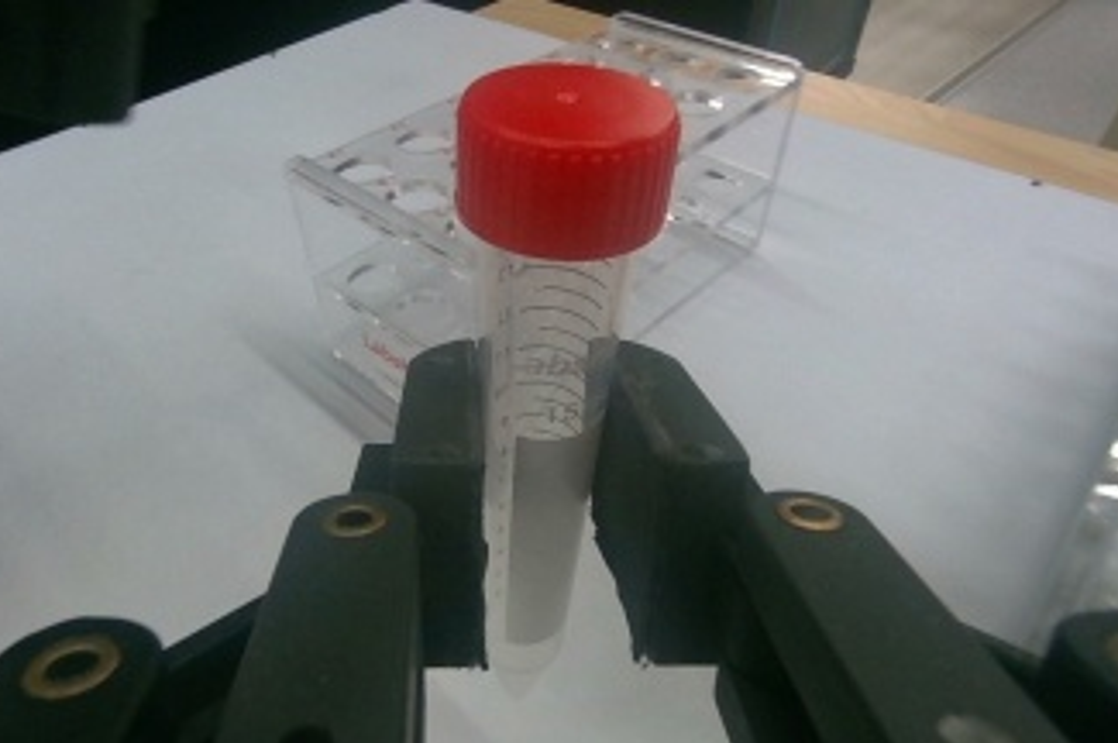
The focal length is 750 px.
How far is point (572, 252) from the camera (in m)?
0.065
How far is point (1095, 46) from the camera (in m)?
2.160
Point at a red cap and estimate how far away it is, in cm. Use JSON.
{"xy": [569, 128], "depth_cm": 5.9}
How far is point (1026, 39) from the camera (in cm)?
221.3
